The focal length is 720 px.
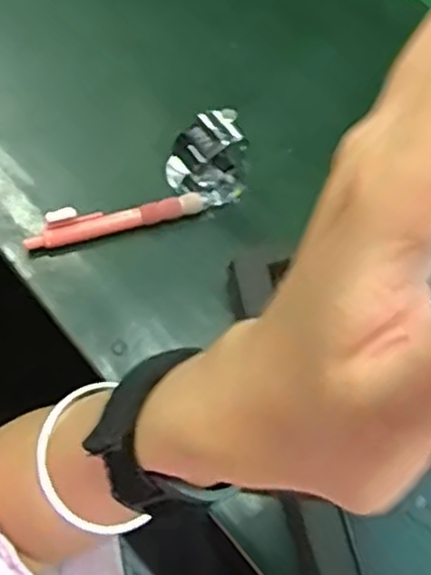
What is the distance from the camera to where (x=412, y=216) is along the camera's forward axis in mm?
138

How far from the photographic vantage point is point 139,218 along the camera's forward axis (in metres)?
0.474

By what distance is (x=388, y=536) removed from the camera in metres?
0.519

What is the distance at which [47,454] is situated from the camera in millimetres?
296

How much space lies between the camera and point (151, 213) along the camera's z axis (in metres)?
0.477

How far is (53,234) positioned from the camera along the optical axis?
46.5 cm

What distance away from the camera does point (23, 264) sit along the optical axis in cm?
48.1

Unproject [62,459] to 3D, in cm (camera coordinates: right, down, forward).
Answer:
(-6.2, 6.8, 29.7)

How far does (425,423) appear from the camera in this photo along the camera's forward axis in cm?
13.2

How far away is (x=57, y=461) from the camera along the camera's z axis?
11.67 inches
